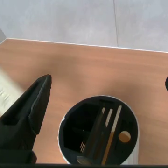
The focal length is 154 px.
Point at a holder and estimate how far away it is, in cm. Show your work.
Pixel: (61, 136)
Endpoints: (59, 130), (138, 130)
Span in the image = 138 - 59 = 79 px
True span ~ 14.3 cm
Distance = focal length * true span / span in the image = 154 * 14.3 / 79 = 27.9 cm
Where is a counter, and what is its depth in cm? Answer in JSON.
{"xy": [150, 70], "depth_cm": 63.8}
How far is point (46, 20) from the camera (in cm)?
77.0
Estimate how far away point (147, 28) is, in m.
0.60
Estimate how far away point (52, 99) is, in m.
0.61
